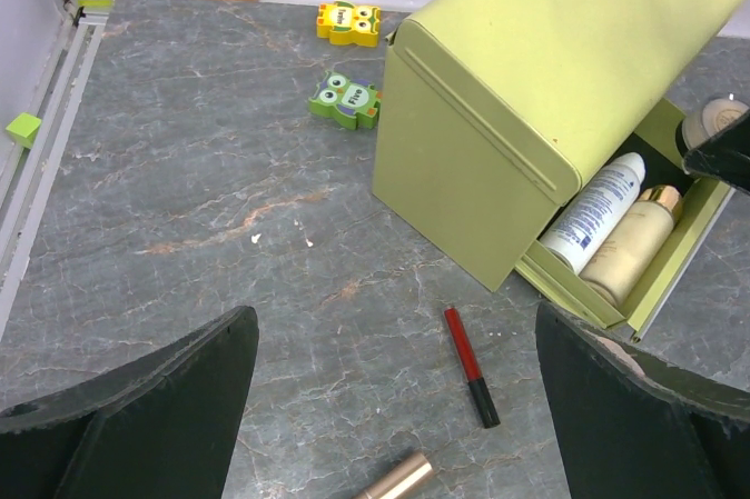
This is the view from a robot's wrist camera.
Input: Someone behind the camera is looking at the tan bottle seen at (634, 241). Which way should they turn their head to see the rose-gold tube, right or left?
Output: left
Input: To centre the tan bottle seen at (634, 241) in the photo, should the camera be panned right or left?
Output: right
